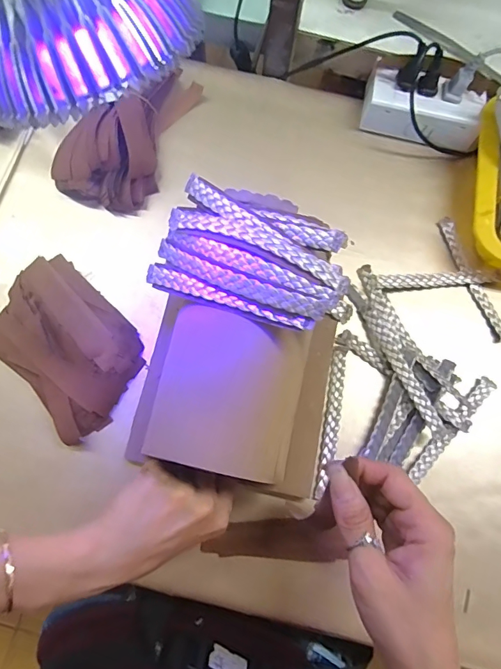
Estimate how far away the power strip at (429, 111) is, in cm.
45.6
